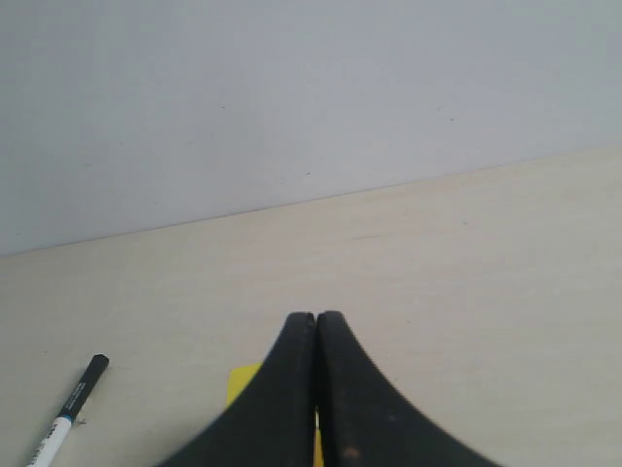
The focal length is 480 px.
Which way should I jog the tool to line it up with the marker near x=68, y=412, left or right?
left

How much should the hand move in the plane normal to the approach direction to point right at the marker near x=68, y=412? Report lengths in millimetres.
195 left / 213 down

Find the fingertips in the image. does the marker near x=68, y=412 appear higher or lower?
lower

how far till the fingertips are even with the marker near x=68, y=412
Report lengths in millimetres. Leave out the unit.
213

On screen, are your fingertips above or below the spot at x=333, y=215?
below

